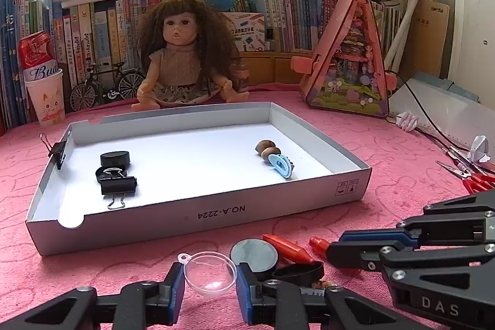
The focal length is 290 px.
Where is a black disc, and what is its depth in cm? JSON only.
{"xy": [114, 158], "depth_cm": 29.5}
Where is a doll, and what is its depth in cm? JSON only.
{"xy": [181, 60], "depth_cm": 49.8}
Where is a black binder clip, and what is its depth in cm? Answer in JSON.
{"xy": [118, 184], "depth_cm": 25.9}
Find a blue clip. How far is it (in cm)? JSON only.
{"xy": [281, 165], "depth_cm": 30.0}
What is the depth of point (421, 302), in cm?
9.8
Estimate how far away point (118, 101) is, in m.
0.55
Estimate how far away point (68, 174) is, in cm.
29.6
